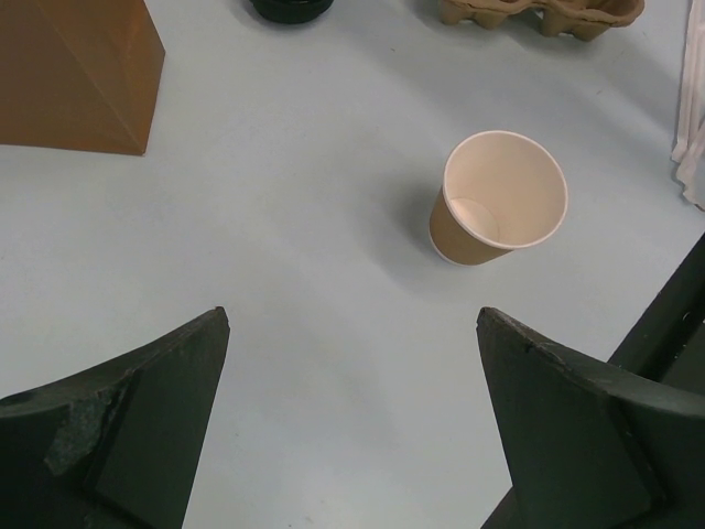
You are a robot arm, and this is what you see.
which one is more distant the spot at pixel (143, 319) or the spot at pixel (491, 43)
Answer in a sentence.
Of the spot at pixel (143, 319) and the spot at pixel (491, 43), the one sitting further away is the spot at pixel (491, 43).
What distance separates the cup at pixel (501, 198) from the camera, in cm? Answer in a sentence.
Measured from the camera, the cup at pixel (501, 198) is 35.9 cm away.
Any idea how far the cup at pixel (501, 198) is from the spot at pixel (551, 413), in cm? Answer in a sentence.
The actual distance between the cup at pixel (501, 198) and the spot at pixel (551, 413) is close to 29.0 cm.
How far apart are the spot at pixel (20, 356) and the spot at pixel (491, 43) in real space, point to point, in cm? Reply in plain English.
Straight-line distance, the spot at pixel (20, 356) to the spot at pixel (491, 43): 50.5 cm.
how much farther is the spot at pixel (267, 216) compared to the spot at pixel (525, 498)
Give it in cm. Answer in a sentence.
The front-to-back separation from the spot at pixel (525, 498) back to the spot at pixel (267, 216) is 25.5 cm.
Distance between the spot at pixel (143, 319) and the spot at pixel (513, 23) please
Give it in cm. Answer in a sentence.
The distance from the spot at pixel (143, 319) to the spot at pixel (513, 23) is 46.1 cm.
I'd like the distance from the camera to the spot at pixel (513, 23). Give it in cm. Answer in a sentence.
In camera coordinates, the spot at pixel (513, 23) has a depth of 45.1 cm.
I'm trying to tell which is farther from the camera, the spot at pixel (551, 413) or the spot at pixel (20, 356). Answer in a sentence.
Measured from the camera, the farther of the spot at pixel (551, 413) and the spot at pixel (20, 356) is the spot at pixel (20, 356).
